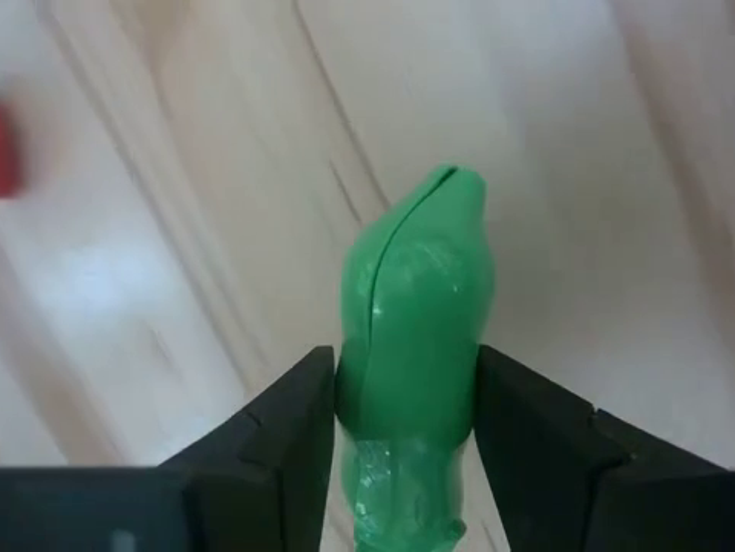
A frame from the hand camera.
> depth of pixel (x=172, y=218)
0.158m
> What's the distance between pixel (x=725, y=305) and pixel (x=565, y=506)?
0.075m
> Depth estimate for pixel (x=75, y=451), please.
0.211m
> If I'm looking through this camera, how far away is pixel (x=296, y=325)?
0.153m
> Estimate depth: pixel (x=565, y=506).
0.066m
> Depth reading at pixel (x=625, y=316)?
0.120m
> depth of pixel (x=725, y=305)
0.112m
